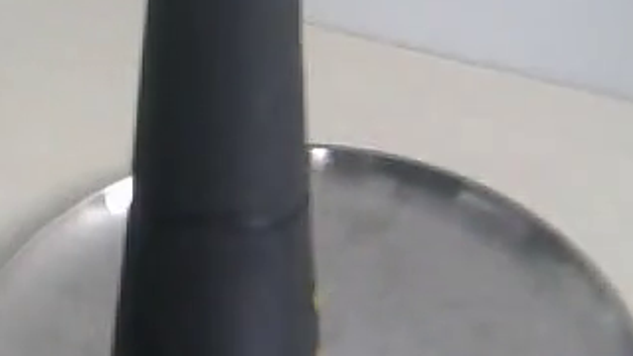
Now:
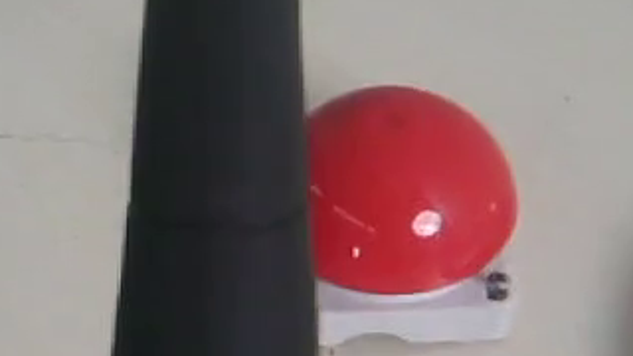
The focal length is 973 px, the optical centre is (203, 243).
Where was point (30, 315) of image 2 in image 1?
out of view
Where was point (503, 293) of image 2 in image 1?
out of view
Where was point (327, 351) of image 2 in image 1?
out of view
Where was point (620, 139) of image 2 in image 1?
out of view
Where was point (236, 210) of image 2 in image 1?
moved
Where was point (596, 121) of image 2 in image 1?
out of view
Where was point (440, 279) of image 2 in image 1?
out of view
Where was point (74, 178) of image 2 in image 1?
out of view
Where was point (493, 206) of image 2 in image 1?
out of view
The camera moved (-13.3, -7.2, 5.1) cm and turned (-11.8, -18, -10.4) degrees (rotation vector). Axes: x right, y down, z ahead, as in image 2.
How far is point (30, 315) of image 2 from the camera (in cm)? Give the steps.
Same point in image 1: out of view, so can't triangulate
Estimated depth ≈ 40.2 cm
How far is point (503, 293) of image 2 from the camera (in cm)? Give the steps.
Same point in image 1: out of view, so can't triangulate
Estimated depth ≈ 34.2 cm
